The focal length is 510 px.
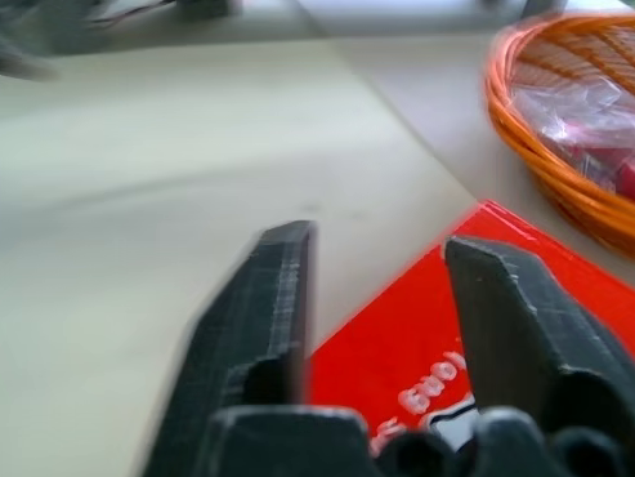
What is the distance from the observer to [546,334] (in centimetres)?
6.7

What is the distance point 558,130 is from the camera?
31.3 cm

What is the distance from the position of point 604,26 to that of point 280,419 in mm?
383

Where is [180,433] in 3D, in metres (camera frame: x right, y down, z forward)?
(-0.017, 0.025, 0.066)

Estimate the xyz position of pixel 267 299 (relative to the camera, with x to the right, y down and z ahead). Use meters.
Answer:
(-0.007, 0.009, 0.073)

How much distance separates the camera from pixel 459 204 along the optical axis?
1.046ft

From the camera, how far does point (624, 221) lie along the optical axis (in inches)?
9.92

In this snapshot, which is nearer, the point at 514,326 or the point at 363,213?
the point at 514,326

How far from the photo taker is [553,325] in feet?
0.222

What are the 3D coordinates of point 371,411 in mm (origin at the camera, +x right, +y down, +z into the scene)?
(19, 60, 179)

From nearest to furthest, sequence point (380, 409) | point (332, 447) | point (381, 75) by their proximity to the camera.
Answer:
1. point (332, 447)
2. point (380, 409)
3. point (381, 75)

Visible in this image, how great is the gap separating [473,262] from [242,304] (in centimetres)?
4.3

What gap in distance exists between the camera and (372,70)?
42.1 centimetres

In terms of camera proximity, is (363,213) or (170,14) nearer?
(363,213)

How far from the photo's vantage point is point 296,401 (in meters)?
0.070

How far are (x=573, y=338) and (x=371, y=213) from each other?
9.68 inches

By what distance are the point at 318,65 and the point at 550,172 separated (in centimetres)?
22.5

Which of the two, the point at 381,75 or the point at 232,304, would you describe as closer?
the point at 232,304

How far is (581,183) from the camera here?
259mm

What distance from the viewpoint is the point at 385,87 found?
0.405 m

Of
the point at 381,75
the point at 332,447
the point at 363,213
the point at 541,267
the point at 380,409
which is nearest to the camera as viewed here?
the point at 332,447

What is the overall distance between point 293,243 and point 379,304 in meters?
0.126

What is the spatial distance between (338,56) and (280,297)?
0.396 m
